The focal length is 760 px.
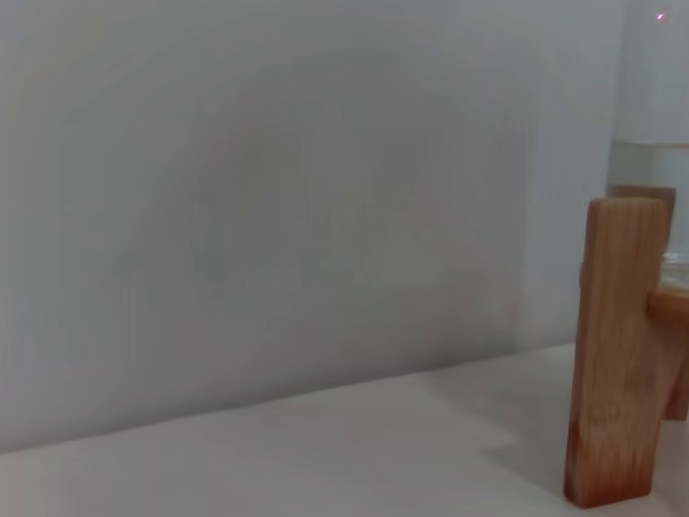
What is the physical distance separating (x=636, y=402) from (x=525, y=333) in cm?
24.5

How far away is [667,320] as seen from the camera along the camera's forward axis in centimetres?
33.7

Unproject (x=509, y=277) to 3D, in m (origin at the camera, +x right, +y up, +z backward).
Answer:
(0.124, -0.015, -0.573)

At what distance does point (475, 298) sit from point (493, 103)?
14.1cm

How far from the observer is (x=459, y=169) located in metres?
0.528

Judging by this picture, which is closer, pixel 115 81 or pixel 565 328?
pixel 115 81

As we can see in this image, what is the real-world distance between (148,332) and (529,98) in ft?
1.026

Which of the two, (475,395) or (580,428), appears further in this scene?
(475,395)

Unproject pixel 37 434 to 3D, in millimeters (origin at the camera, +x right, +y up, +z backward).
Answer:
(-166, -95, -410)

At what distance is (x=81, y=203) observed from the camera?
40.1 centimetres

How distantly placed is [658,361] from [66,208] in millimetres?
302

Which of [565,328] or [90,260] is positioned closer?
[90,260]

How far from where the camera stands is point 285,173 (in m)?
0.458

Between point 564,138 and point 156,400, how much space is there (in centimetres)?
35.1

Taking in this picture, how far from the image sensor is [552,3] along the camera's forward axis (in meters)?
0.541

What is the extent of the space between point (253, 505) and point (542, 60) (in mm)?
374

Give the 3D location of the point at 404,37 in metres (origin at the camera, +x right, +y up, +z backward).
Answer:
(0.038, 0.140, -0.483)

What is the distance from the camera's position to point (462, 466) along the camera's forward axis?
38.8 centimetres

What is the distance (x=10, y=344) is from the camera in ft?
1.301

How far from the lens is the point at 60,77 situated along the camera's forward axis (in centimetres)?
38.5

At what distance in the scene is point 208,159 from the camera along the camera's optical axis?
0.432 meters
